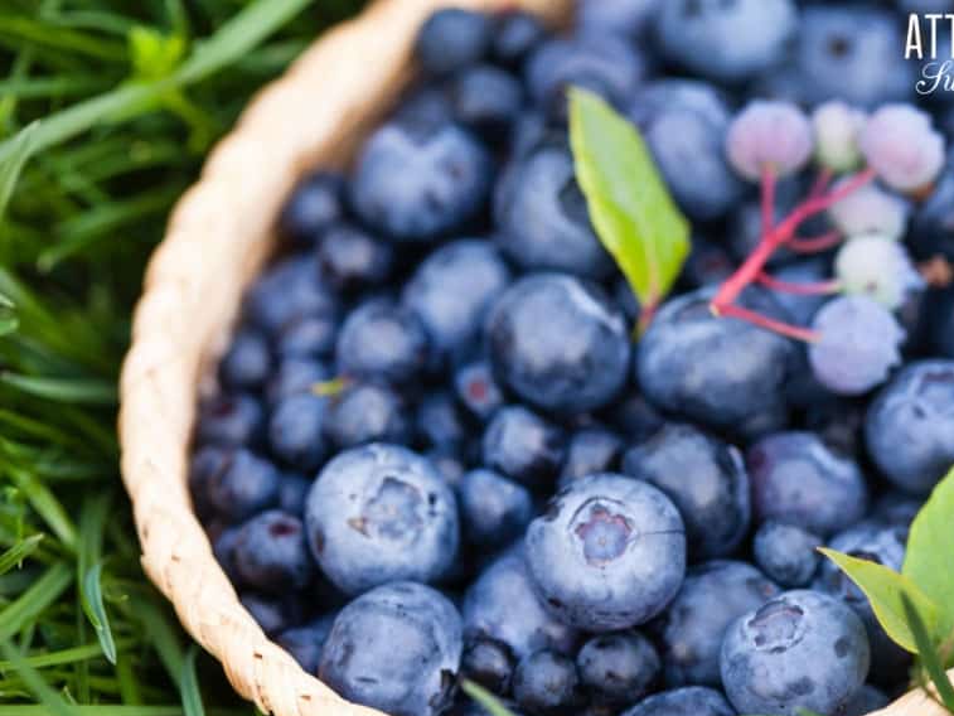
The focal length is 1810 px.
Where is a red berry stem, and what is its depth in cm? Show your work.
Pixel: (774, 245)
Endpoints: (730, 315), (870, 168)
Apparent size = √((870 - 730)² + (315 - 168)²) = 203 px
True size ≈ 2.2 cm
Distance = focal length × true size / apparent size = 1810 × 2.2 / 203 = 19.6 cm
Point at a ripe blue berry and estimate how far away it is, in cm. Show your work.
Pixel: (608, 552)
Endpoints: (537, 590), (679, 514)
Apparent size = √((679 - 537)² + (590 - 514)²) = 161 px
True size ≈ 1.5 cm
Distance = focal length × true size / apparent size = 1810 × 1.5 / 161 = 16.9 cm
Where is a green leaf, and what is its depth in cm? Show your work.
Pixel: (626, 197)
Endpoints: (579, 88), (667, 290)
Apparent size = √((667 - 579)² + (290 - 88)²) = 220 px
True size ≈ 2.4 cm
Distance = focal length × true size / apparent size = 1810 × 2.4 / 220 = 19.7 cm
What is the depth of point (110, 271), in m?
0.24
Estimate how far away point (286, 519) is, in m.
0.19
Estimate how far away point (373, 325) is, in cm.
19.7
